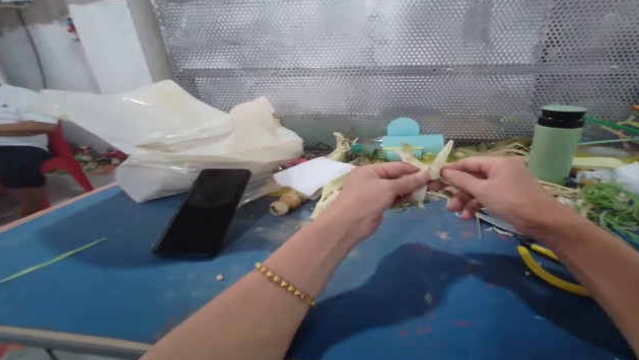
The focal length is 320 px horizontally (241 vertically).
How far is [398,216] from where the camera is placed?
0.463 meters

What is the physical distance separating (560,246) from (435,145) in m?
0.476

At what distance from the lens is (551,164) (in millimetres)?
483

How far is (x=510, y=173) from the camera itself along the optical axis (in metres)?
0.268

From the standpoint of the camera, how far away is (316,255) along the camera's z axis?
0.280m

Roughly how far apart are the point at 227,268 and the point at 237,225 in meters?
0.108

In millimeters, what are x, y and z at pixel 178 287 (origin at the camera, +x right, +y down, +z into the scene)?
(-143, 146, 373)

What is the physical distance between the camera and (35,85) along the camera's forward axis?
3.304 m

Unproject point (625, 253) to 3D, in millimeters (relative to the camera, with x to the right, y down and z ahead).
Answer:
(220, 71, 206)

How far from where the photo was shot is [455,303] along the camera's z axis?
0.299 metres

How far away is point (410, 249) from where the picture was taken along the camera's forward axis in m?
0.385

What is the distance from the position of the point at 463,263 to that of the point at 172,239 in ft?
1.166

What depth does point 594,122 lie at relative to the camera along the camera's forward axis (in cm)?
61.9

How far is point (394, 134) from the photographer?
0.718m

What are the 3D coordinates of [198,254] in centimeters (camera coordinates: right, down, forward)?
(-14.1, 11.5, 41.8)

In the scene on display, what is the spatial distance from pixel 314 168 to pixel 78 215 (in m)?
0.378
